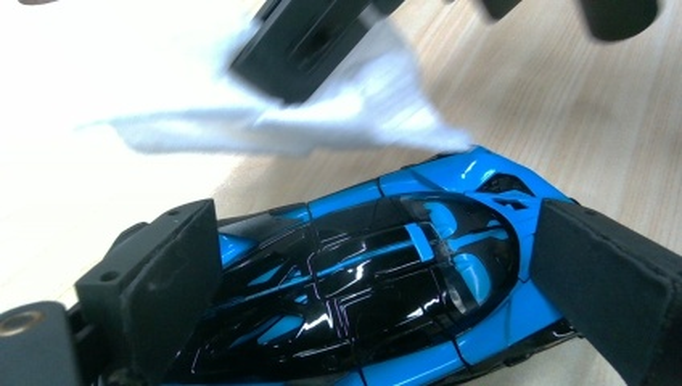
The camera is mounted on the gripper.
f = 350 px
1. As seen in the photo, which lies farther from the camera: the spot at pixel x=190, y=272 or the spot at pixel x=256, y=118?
the spot at pixel x=256, y=118
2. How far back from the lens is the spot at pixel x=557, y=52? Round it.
7 inches
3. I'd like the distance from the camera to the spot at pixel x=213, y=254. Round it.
3 inches
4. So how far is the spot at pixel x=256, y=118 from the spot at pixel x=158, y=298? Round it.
2 inches
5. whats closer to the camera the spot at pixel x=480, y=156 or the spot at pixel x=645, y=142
the spot at pixel x=480, y=156
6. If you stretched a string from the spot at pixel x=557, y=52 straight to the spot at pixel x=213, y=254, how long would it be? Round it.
8 inches
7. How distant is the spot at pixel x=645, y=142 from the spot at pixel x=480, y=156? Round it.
4 inches
